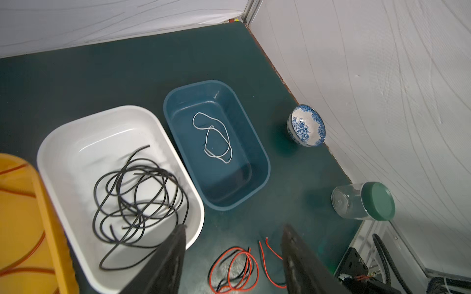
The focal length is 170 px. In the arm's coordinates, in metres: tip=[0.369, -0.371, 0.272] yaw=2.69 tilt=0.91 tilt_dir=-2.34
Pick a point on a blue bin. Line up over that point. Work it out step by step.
Blue bin: at (226, 184)
Where the gripper would land: (181, 220)
Gap right in the picture ≈ 0.092 m
Gap up in the picture ≈ 0.068 m
Picture right, in the arm's axes = (cos(yaw), sin(yaw)) = (cos(2.69), sin(2.69)) = (-0.900, 0.436)
Picture up, in the arm's axes = (-sin(yaw), cos(yaw)) = (-0.436, -0.900)
Move = gap right · picture right + gap up · picture up = 0.092 · (-0.900, 0.436) + 0.068 · (-0.436, -0.900) = (-0.112, -0.021) m
Goal = tip + move = (0.369, -0.371) + (-0.112, -0.021) = (0.257, -0.392) m
Distance to move = √((-0.112)² + (-0.021)²) = 0.114 m
Lined up to begin with (within 0.02 m)? 0.114 ≥ 0.02, so no
